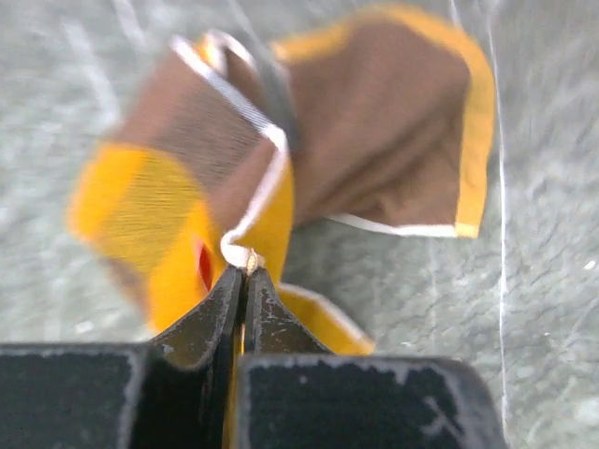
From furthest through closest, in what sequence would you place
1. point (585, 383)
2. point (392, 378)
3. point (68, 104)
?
1. point (68, 104)
2. point (585, 383)
3. point (392, 378)

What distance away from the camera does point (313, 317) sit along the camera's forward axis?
9.47 inches

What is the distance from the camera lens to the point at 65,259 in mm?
263

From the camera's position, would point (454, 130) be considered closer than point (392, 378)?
No

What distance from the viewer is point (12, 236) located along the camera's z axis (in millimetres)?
266

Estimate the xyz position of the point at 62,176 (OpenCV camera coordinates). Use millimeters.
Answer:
(-165, -34, 268)

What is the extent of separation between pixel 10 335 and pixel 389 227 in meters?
0.26

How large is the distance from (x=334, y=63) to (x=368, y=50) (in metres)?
0.02

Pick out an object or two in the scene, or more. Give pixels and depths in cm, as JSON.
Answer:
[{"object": "towel", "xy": [376, 140], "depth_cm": 23.6}]

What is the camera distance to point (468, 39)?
0.26 meters

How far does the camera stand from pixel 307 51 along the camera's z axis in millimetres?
261

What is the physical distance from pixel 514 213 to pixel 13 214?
330mm

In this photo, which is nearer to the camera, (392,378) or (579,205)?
(392,378)

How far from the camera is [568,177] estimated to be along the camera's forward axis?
0.25 meters

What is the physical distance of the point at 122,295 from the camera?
0.26 meters

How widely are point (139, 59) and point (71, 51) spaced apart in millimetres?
53

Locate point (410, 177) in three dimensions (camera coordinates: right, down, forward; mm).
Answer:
(67, -29, 254)

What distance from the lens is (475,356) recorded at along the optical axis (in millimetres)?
247
